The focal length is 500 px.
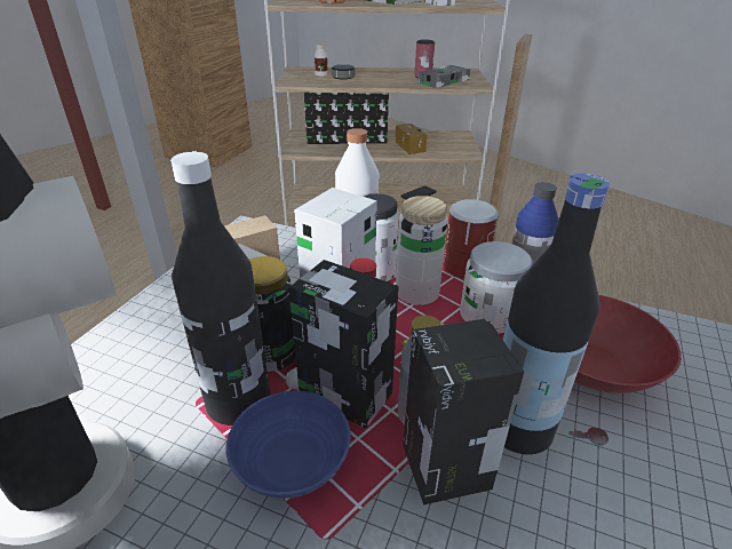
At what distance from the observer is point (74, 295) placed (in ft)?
1.200

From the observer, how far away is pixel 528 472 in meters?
0.521

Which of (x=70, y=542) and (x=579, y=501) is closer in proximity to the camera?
(x=70, y=542)

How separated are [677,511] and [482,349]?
27.2 centimetres

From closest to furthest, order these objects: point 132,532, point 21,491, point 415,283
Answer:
point 21,491, point 132,532, point 415,283

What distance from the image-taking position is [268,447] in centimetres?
53.5

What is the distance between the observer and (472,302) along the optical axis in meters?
0.680

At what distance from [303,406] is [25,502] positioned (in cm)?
26.3

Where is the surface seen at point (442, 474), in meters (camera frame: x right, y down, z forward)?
(0.071, 0.185, 0.464)

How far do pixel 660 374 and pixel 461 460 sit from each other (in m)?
0.301

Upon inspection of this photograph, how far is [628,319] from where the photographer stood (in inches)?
26.39

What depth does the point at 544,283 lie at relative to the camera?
435mm

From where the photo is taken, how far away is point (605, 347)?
0.672m

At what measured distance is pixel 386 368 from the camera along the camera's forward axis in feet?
1.830

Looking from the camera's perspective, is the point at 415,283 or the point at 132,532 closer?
the point at 132,532

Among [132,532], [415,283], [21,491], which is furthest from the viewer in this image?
[415,283]

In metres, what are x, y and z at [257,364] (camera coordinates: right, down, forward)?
(-0.117, 0.097, 0.540)

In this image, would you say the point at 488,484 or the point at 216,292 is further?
the point at 488,484

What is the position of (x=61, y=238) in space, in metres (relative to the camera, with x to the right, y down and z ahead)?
(-0.211, -0.025, 0.346)

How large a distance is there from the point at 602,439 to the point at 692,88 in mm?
2489

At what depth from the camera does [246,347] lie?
1.683 feet

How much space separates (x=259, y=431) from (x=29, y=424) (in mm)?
215

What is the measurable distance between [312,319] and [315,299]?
2.9cm
